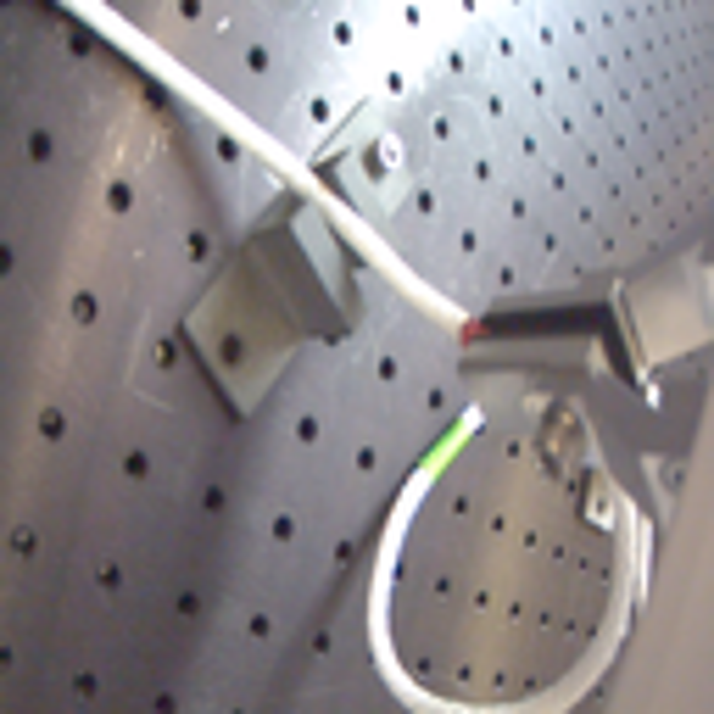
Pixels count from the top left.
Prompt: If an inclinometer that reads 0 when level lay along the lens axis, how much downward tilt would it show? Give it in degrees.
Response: 54

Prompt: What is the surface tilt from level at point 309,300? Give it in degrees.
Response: 90

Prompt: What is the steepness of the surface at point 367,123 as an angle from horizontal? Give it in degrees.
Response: 3

